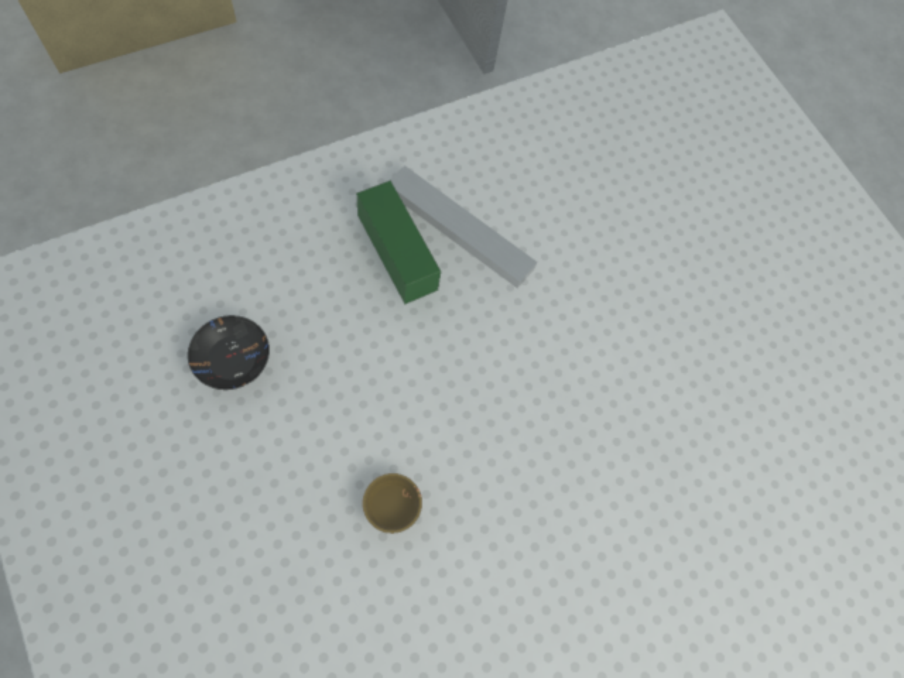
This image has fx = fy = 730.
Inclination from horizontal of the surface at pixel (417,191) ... 0 deg
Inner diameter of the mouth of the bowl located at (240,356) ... 3 inches
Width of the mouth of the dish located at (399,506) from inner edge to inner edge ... 2 inches
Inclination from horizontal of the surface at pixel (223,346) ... 1 deg
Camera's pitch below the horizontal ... 67 deg
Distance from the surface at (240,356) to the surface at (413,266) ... 8 inches
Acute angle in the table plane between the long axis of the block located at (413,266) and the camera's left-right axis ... 63 deg
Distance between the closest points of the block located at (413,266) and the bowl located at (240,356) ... 6 inches
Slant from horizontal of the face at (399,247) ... 0 deg
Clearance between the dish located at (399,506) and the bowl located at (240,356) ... 6 inches
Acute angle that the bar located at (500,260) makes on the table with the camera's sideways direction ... 38 deg
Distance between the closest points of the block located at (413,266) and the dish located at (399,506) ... 8 inches
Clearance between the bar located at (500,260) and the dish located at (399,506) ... 10 inches
